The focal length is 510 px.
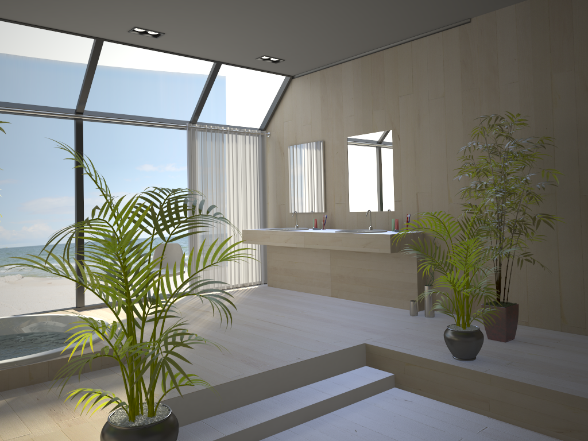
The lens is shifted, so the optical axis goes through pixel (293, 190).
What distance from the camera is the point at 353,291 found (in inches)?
221

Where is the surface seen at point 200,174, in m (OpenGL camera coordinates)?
(-1.15, 0.19, -6.29)

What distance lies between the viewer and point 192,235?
20.2 ft

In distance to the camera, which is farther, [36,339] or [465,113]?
[465,113]

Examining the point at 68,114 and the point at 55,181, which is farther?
the point at 55,181

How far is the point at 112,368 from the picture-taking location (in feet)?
11.1

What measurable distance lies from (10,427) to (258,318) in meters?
2.57

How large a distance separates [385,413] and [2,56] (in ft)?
48.9

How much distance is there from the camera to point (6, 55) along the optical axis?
14.2 meters

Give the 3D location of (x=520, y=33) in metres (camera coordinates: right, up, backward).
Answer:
(1.94, 1.34, -4.34)

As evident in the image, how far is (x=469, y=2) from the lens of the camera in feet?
14.2

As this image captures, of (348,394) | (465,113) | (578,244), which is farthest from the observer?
(465,113)

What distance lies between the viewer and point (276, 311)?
5137mm

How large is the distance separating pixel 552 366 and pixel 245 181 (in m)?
4.35

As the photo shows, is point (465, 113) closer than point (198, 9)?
No

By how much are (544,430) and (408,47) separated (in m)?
3.69

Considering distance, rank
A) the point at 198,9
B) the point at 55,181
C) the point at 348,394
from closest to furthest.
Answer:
the point at 348,394 < the point at 198,9 < the point at 55,181

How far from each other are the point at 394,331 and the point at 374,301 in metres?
1.16

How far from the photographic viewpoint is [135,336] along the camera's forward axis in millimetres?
2060

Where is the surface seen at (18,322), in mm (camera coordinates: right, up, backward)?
(-2377, -1146, -4379)

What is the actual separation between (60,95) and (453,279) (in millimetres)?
14398

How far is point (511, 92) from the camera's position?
14.4 feet

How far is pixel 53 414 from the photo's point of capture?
2.65 metres
